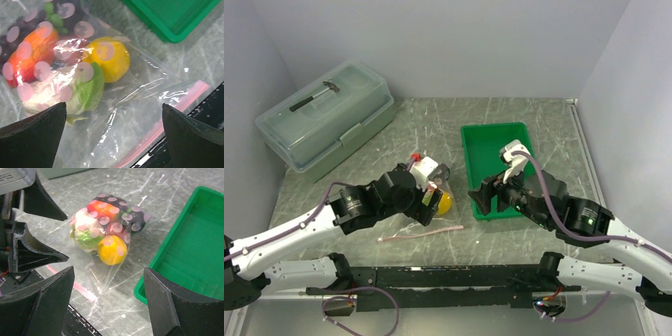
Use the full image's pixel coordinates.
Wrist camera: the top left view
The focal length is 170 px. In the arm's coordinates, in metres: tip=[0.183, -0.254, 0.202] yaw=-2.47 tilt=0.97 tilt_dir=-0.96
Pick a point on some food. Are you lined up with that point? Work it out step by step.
Food: at (62, 67)
Going straight down, the gripper lands at: (109, 102)
Error right in the image: about -0.065 m
Error up in the image: about 0.048 m
Image right, in the arm's axes = (cos(yaw), sin(yaw)) = (cos(-2.47), sin(-2.47)) = (-0.783, -0.622)
Image up, in the arm's axes = (-sin(yaw), cos(yaw)) = (0.622, -0.783)
Move = error right * image right + error up * image up = -0.065 * (-0.783, -0.622) + 0.048 * (0.622, -0.783) = (0.081, 0.003) m
Target = tip + move = (0.183, -0.254) + (0.081, 0.003) = (0.264, -0.251) m
Length of the move = sqrt(0.081^2 + 0.003^2) = 0.081 m
Lined up (within 0.02 m)? 0.081 >= 0.02, so no
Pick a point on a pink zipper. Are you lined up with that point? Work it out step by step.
Pink zipper: at (191, 93)
Going straight down, the gripper lands at: (109, 102)
Error right in the image: about 0.101 m
Error up in the image: about 0.014 m
Image right, in the arm's axes = (cos(yaw), sin(yaw)) = (cos(-2.47), sin(-2.47)) = (-0.783, -0.622)
Image up, in the arm's axes = (-sin(yaw), cos(yaw)) = (0.622, -0.783)
Move = error right * image right + error up * image up = 0.101 * (-0.783, -0.622) + 0.014 * (0.622, -0.783) = (-0.070, -0.074) m
Target = tip + move = (0.183, -0.254) + (-0.070, -0.074) = (0.113, -0.328) m
Length of the move = sqrt((-0.070)^2 + (-0.074)^2) = 0.102 m
Lined up (within 0.02 m)? 0.102 >= 0.02, so no
